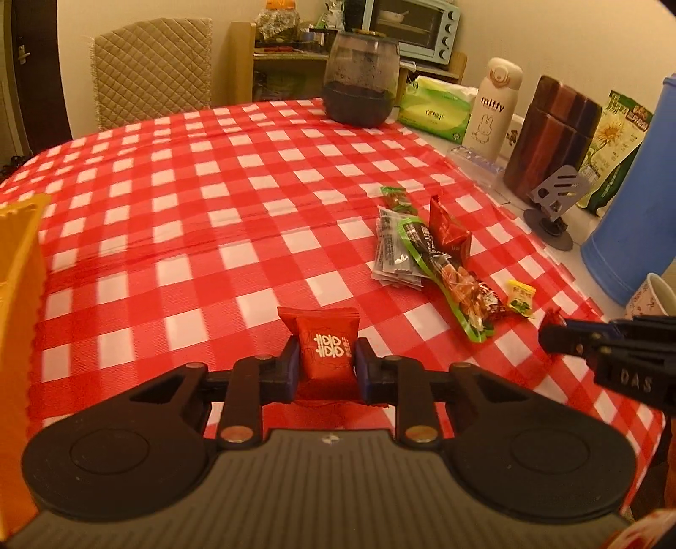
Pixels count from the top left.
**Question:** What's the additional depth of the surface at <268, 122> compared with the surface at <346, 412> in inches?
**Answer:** That's about 11.6 inches.

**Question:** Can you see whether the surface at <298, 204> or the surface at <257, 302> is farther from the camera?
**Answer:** My answer is the surface at <298, 204>.

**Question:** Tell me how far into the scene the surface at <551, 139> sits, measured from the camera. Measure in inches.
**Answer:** Maybe 13.5 inches.

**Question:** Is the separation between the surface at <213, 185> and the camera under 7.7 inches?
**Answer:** no

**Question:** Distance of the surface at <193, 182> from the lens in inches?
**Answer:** Somewhere near 12.8 inches.

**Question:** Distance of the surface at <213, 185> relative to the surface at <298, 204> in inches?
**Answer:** They're about 4.0 inches apart.

